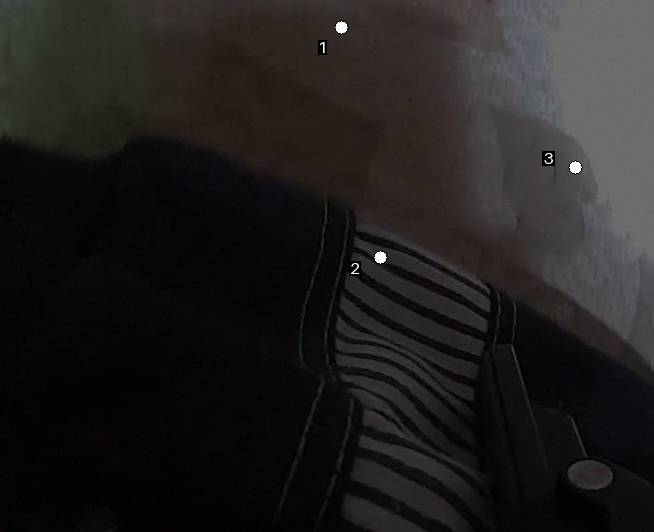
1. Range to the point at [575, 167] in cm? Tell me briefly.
Somewhere near 23.7 centimeters.
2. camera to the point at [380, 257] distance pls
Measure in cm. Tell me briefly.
13.5 centimeters or so.
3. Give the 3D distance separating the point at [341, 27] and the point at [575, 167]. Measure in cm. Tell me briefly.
That's roughly 11.9 centimeters.
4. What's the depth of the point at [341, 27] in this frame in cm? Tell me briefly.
Roughly 21.2 centimeters.
